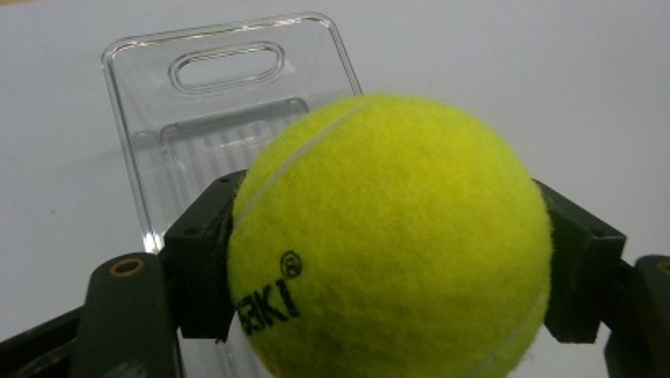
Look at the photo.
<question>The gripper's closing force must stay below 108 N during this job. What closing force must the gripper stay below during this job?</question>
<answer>The gripper must stay below 108 N.</answer>
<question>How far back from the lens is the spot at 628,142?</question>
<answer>28.5cm</answer>
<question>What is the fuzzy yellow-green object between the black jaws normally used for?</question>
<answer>It is normally used for playing tennis.</answer>
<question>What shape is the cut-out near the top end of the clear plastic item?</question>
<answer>A long oval</answer>
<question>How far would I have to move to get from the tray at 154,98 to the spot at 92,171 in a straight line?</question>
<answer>6.1cm</answer>
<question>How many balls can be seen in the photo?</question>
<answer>One</answer>
